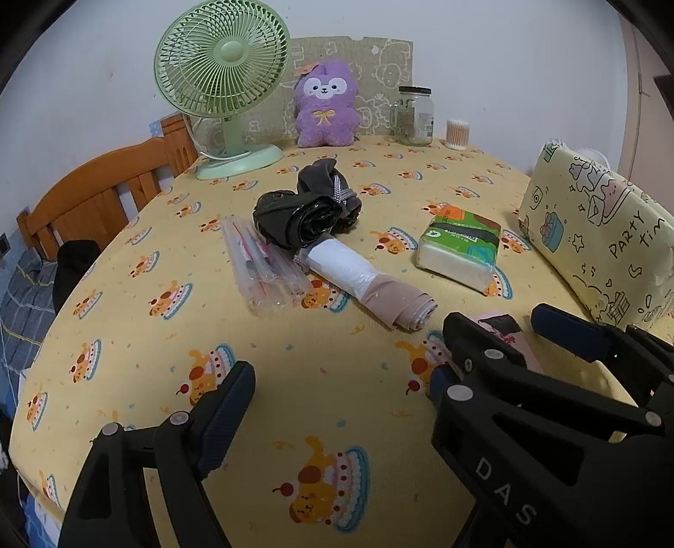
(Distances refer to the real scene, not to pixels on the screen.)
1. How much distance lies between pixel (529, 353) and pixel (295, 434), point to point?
Somewhere around 0.126 m.
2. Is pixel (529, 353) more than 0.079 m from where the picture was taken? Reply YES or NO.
YES.
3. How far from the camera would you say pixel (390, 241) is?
I'd estimate 0.213 m.
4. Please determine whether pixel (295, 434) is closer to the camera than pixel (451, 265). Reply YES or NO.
YES.
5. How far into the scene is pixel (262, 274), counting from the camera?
Roughly 0.150 m from the viewpoint.
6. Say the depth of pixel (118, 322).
It's about 0.153 m away.
